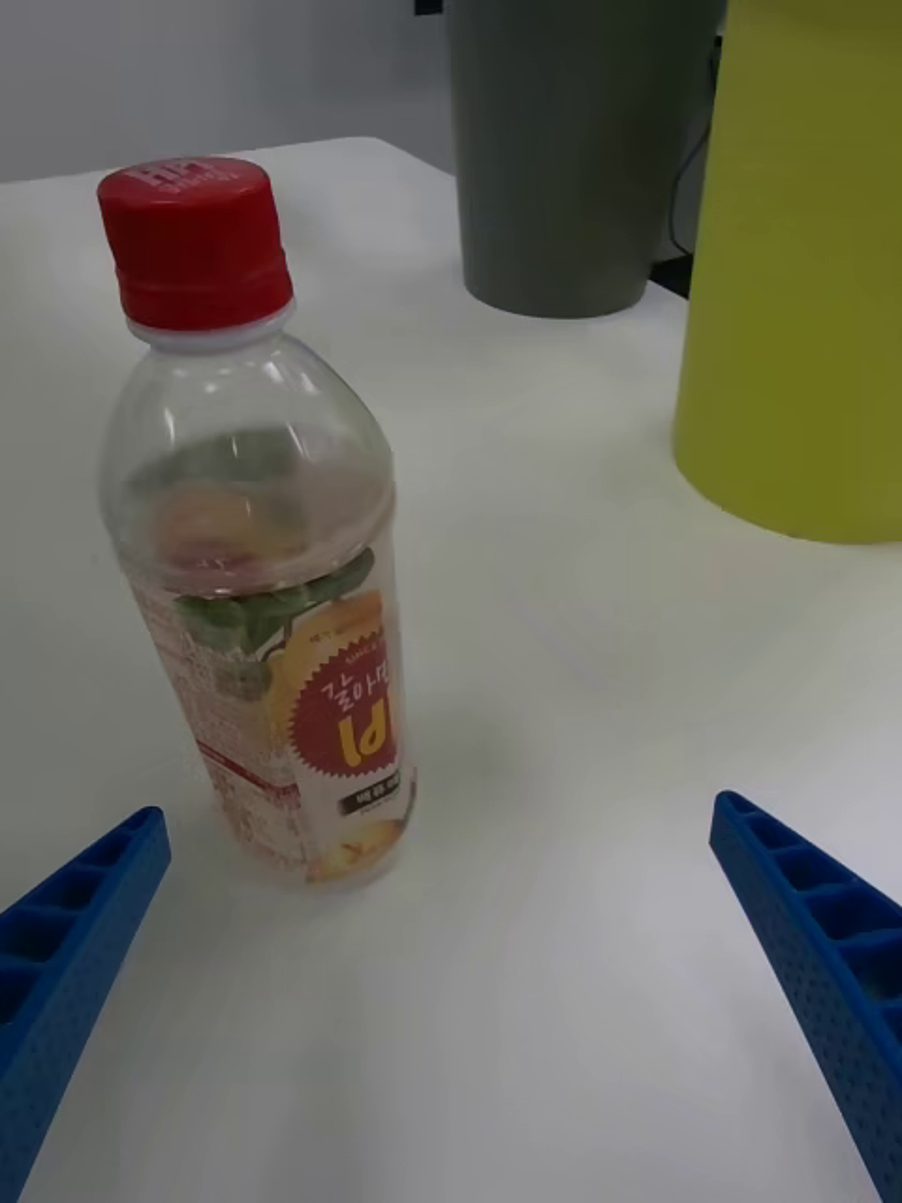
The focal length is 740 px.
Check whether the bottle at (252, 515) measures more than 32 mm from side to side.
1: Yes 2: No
1

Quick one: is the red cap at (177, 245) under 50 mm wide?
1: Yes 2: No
1

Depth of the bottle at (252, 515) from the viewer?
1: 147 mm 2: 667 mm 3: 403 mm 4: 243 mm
1

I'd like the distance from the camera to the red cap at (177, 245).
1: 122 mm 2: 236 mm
1

